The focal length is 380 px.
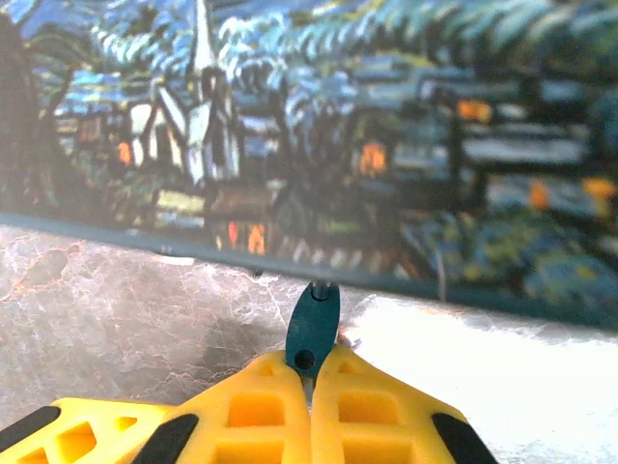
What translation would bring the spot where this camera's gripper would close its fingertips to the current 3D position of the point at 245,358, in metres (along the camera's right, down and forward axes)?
(-0.028, 0.017, 0.060)

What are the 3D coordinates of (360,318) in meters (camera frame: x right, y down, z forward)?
(0.016, 0.030, 0.127)

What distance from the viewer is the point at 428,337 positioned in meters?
0.118

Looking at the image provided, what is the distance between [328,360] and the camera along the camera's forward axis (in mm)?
85

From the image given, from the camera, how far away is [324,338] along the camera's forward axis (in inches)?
3.52

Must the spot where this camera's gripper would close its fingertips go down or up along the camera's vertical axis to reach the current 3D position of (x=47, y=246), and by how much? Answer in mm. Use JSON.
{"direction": "up", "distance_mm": 26}

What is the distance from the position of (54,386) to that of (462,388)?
23.6 cm

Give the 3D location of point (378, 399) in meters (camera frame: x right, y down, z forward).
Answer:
(0.012, 0.032, 0.071)

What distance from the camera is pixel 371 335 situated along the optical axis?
12.6 centimetres

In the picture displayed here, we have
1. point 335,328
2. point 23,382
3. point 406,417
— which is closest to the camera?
point 406,417

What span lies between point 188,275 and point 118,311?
0.055 meters

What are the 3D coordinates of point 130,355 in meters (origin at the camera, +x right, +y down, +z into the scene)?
(-0.091, 0.063, 0.187)

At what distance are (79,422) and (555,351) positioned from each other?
144 millimetres

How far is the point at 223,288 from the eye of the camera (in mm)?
151

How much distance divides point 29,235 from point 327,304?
196 mm

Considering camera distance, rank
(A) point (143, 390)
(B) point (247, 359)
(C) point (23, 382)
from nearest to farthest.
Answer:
(B) point (247, 359) < (A) point (143, 390) < (C) point (23, 382)

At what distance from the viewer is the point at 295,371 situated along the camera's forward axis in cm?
8.0

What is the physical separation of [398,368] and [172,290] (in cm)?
10.0

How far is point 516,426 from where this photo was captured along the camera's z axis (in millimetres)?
111

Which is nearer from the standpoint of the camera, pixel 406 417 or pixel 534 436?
pixel 406 417

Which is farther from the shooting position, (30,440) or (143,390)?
(143,390)

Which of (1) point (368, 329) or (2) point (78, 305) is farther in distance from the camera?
(2) point (78, 305)

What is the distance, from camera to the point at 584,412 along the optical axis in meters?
0.103

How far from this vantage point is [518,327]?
0.347 feet

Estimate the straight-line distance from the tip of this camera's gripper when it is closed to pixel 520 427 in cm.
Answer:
6.8

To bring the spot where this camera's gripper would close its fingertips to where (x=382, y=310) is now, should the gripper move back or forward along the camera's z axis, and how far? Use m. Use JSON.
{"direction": "forward", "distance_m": 0.029}

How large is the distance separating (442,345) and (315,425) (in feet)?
0.225
